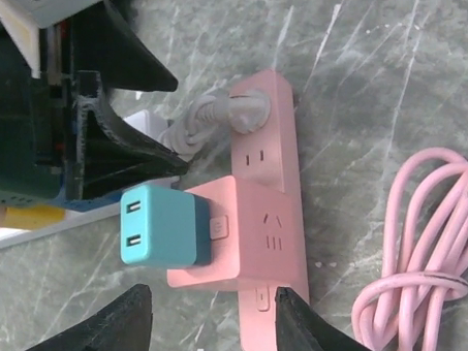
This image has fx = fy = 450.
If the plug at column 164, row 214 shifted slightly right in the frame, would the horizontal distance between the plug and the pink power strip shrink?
Yes
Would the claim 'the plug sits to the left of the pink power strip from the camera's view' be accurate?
Yes
